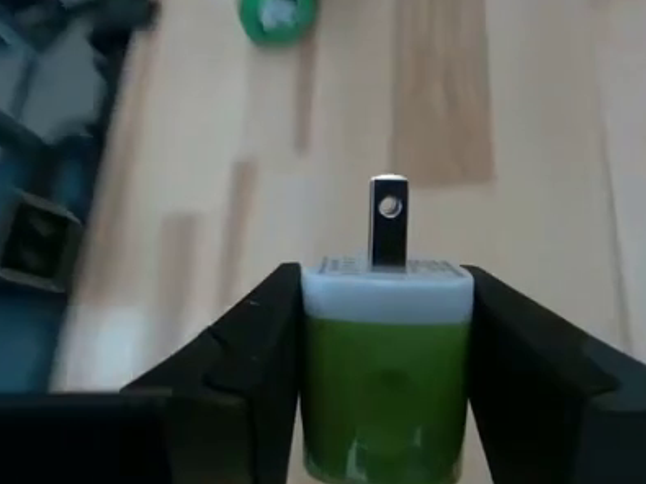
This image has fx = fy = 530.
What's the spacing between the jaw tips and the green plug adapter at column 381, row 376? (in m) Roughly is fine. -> 0.03
